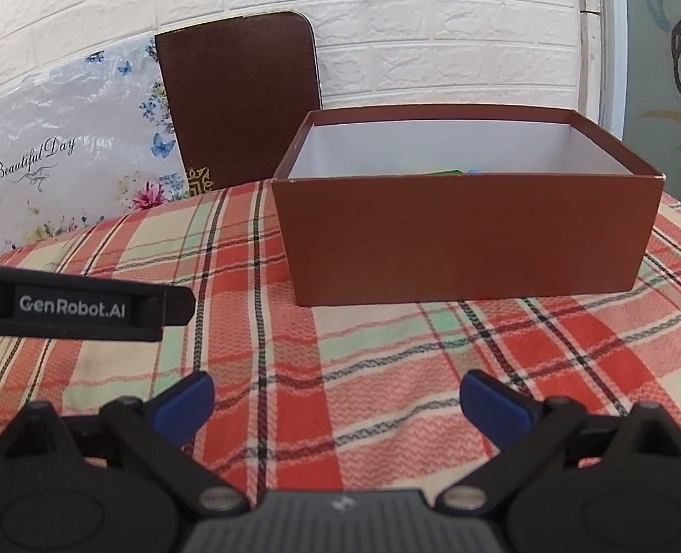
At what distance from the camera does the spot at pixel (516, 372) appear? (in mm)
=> 216 millimeters
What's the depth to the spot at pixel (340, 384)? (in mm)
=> 231 millimeters
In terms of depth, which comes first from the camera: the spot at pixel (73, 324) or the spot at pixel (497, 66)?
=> the spot at pixel (73, 324)
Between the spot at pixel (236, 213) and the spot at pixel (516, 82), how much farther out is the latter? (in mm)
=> 112 millimeters
